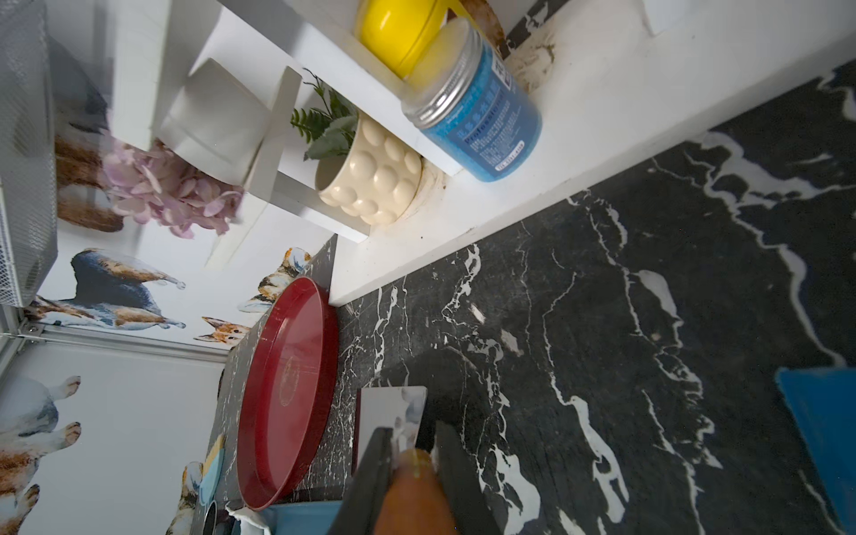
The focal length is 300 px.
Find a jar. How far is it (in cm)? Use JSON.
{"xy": [465, 101], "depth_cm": 18.3}
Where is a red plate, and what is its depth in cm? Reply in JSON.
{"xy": [292, 368], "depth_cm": 48.6}
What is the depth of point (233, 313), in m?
0.76
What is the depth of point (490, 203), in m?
0.24
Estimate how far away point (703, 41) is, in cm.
15.9
